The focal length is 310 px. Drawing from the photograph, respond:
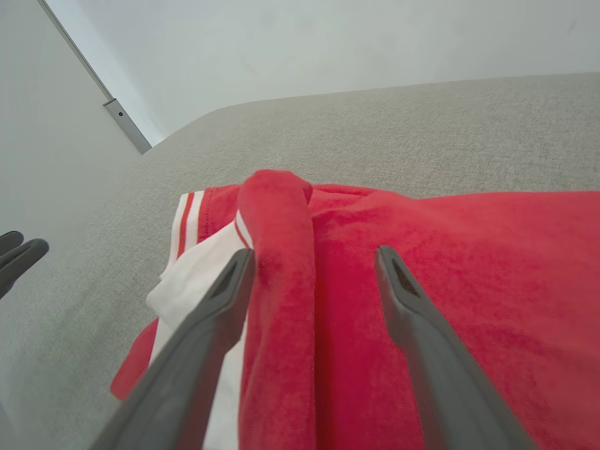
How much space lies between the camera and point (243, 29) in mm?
656

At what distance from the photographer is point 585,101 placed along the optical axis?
0.203 meters

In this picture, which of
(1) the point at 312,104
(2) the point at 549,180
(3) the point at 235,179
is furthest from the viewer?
(1) the point at 312,104

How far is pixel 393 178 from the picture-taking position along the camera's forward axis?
20.5cm

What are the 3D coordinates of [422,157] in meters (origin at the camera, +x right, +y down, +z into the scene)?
(0.087, -0.048, 0.214)

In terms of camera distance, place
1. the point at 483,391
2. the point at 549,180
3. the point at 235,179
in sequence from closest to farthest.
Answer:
the point at 483,391 < the point at 549,180 < the point at 235,179

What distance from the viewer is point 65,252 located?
1.053 feet

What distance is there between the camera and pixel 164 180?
355 millimetres

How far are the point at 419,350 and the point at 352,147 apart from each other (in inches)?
8.39

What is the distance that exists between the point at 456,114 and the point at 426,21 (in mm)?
314

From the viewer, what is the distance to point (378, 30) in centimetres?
51.4

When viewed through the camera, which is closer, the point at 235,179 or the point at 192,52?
the point at 235,179

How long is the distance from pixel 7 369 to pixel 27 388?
0.151 ft

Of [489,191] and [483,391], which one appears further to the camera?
[489,191]

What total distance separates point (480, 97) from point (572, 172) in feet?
0.434

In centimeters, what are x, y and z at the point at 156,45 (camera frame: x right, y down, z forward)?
(-35.8, -45.1, 82.7)

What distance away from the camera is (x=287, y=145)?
30.8cm

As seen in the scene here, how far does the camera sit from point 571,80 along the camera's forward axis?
235 mm

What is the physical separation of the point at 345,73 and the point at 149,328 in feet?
1.835

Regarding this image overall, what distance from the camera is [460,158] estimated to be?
19.8 centimetres

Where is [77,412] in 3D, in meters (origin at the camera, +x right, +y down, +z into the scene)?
(-0.124, 0.104, 0.170)

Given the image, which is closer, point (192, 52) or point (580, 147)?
point (580, 147)

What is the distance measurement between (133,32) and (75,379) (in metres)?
0.923
